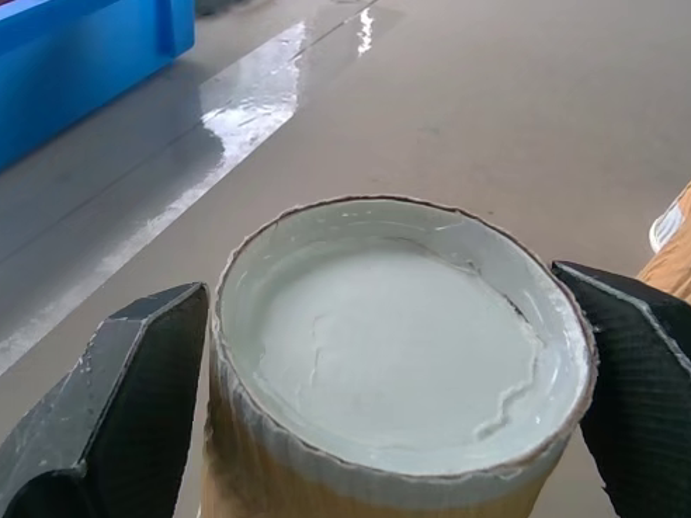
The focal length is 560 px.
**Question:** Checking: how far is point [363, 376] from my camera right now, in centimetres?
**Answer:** Around 7.4 cm

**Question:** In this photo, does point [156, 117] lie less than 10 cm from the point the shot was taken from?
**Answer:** No

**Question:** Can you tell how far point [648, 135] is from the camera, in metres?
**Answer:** Around 0.302 m

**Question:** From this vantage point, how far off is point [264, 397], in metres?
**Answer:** Around 0.069 m

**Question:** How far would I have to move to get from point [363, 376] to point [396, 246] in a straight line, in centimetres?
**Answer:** Around 2.8 cm

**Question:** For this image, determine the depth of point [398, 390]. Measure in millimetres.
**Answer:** Around 73 mm

